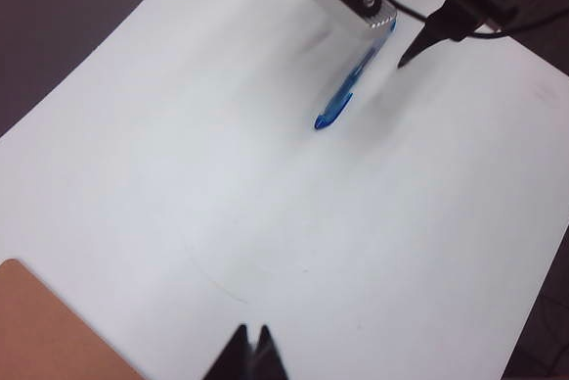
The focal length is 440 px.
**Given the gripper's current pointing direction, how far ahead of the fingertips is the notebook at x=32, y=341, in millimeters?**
148 millimeters

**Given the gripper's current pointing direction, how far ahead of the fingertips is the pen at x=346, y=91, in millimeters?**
333 millimeters

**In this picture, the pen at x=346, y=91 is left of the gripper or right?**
right

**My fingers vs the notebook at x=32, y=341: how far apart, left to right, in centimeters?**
left: 17.7 centimeters

